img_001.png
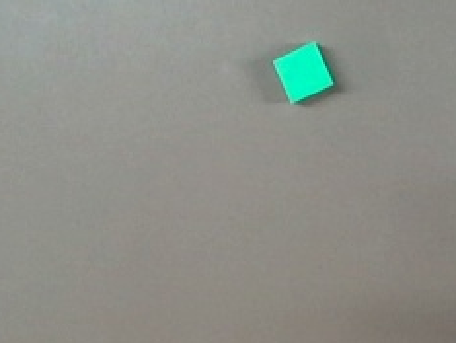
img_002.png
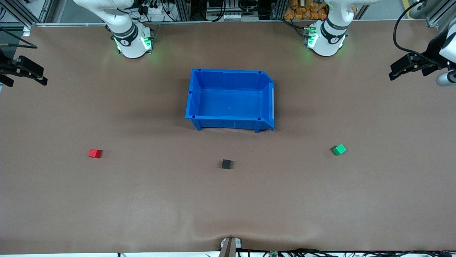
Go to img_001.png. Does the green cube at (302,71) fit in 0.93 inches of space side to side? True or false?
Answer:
false
